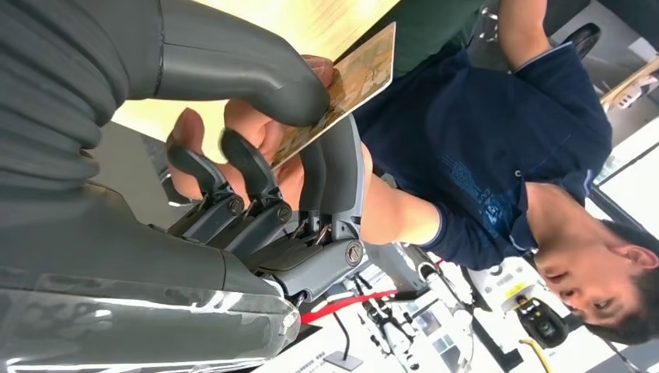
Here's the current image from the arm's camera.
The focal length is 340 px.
Looking through the camera, the spot at 572,137 is about 556mm away.
